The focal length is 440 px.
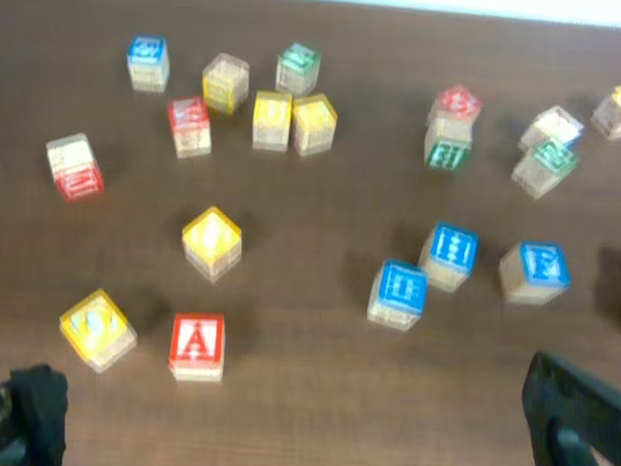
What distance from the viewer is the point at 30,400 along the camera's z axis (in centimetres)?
8.0

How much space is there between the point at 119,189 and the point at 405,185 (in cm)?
24.0

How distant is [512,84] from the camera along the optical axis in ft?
1.553

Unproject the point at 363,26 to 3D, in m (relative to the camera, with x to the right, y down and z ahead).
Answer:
(0.060, -0.234, 0.499)

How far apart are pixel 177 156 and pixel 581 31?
1.636ft

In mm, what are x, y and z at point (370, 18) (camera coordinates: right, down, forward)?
(69, -248, 510)

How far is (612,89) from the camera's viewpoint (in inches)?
19.10

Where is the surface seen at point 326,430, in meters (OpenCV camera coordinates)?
(0.009, 0.123, 0.274)

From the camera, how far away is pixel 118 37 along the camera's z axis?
0.448 meters

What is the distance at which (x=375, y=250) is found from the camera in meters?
0.347

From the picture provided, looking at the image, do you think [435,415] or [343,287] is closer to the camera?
[435,415]

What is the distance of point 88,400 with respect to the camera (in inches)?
10.39

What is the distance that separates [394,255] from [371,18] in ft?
1.028

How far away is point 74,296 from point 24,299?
0.034 metres

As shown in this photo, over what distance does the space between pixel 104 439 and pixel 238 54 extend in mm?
371

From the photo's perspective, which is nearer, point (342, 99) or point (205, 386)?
point (205, 386)

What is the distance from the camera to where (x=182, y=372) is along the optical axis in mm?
264

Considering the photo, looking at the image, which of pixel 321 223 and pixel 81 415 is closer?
pixel 81 415

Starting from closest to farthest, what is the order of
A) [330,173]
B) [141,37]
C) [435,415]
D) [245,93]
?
[435,415] → [330,173] → [245,93] → [141,37]

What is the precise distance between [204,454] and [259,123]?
25.0 cm

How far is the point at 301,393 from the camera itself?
28.3 centimetres

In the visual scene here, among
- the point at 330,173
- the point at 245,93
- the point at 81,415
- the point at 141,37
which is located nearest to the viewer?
the point at 81,415

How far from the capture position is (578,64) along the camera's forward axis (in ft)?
1.654
